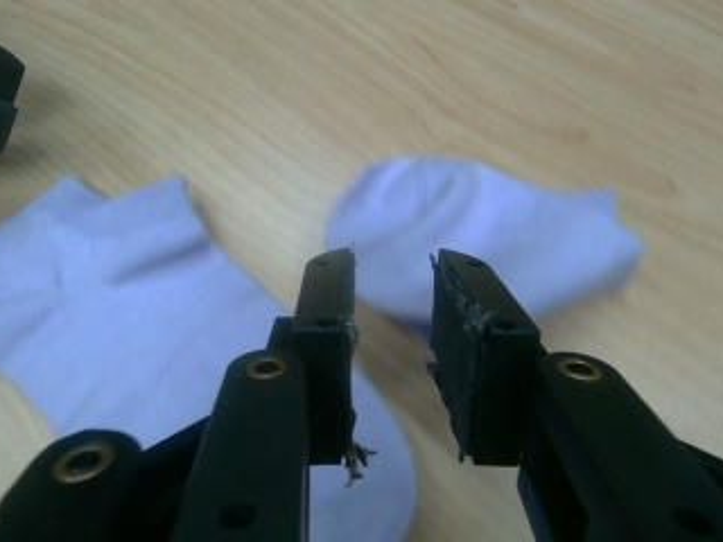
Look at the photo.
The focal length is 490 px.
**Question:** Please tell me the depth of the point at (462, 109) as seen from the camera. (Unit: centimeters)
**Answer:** 23 cm

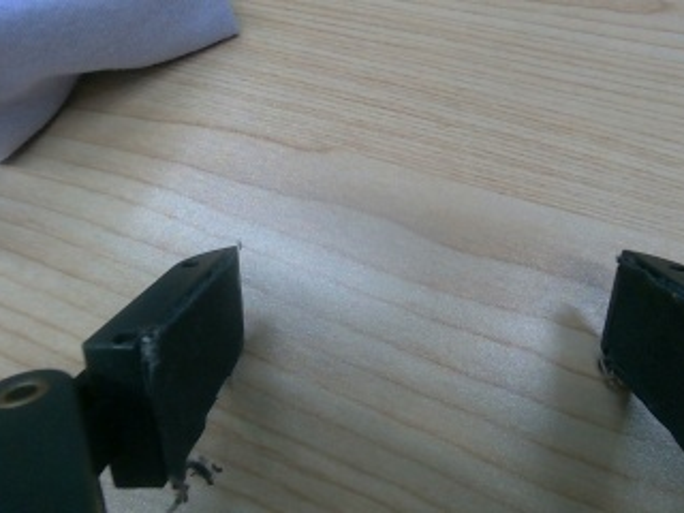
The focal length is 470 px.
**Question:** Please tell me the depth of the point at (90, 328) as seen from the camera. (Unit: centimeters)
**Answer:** 11 cm

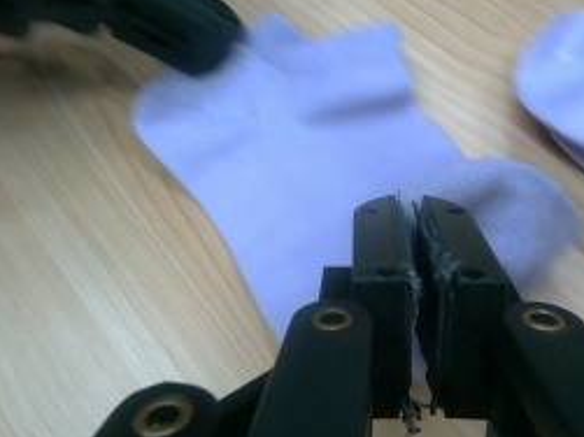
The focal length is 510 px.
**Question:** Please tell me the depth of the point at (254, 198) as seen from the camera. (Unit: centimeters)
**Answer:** 17 cm

